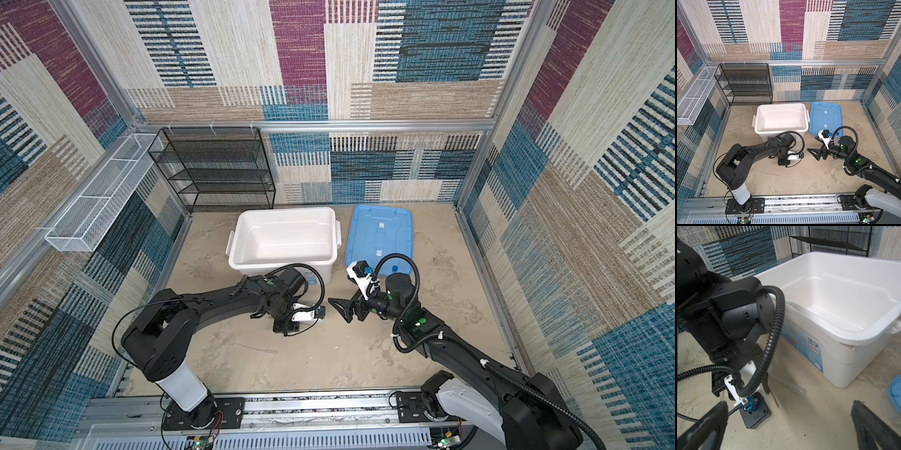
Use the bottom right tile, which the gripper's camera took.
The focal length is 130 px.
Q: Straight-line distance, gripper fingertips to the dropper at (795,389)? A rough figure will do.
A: 21cm
